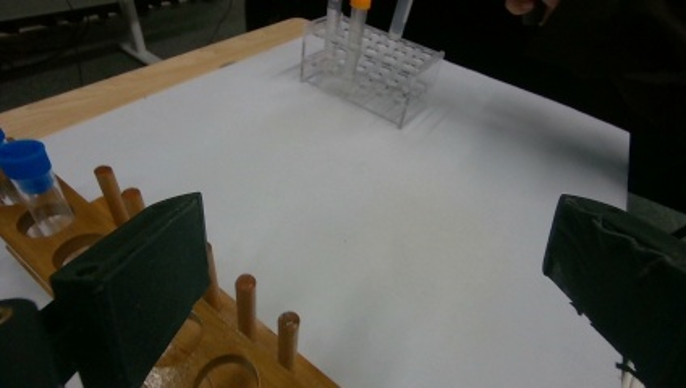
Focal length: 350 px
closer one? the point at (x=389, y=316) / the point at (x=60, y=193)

The point at (x=60, y=193)

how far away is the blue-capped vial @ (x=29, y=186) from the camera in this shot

5.8 inches

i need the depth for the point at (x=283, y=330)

6.1 inches

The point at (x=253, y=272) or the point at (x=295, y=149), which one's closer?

The point at (x=253, y=272)

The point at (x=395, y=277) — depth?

10.6 inches

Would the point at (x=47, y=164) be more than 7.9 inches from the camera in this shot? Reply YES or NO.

NO

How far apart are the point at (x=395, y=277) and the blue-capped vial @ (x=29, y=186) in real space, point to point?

8.8 inches

